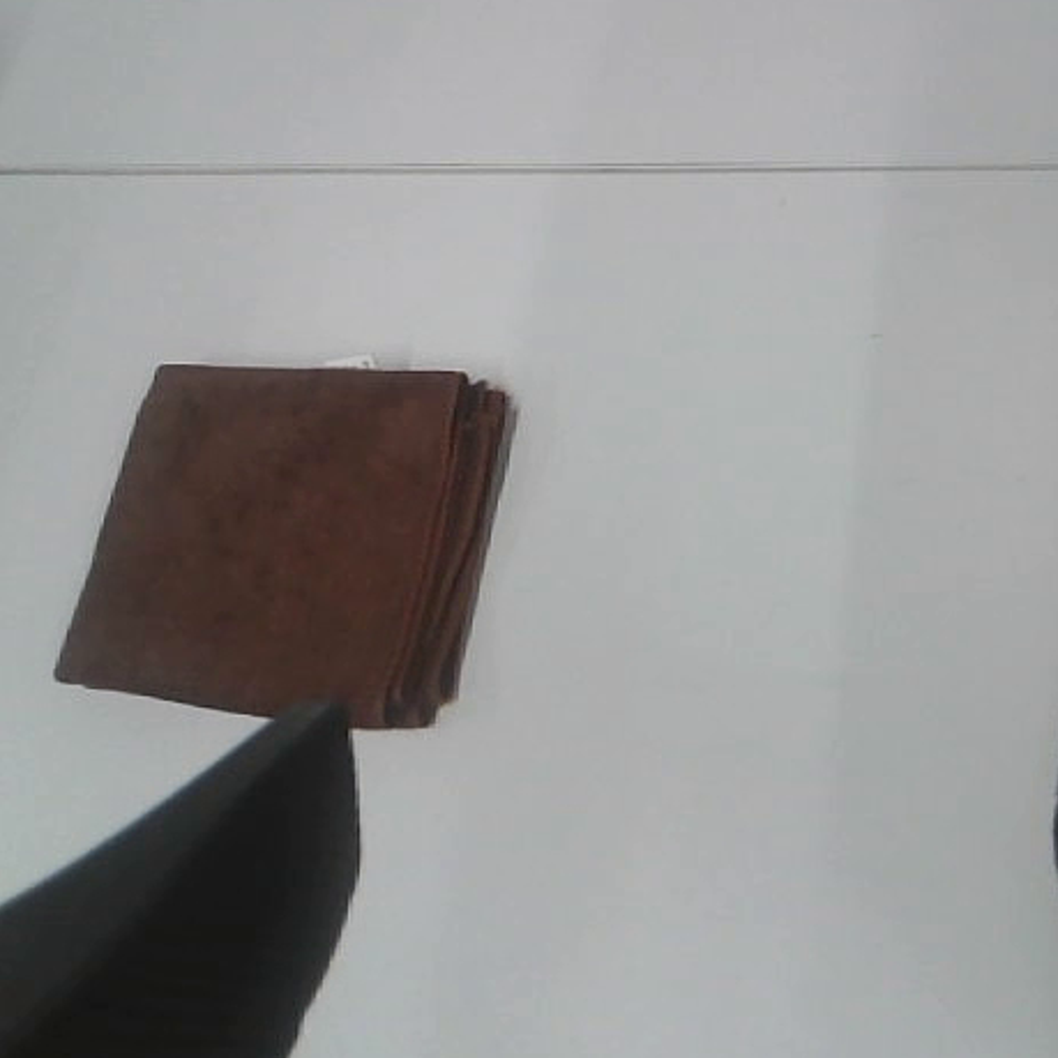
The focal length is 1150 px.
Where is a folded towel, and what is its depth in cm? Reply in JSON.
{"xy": [286, 542], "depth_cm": 48.5}
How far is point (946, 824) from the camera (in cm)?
41.1
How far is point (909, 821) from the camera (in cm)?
41.3
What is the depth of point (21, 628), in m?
0.518
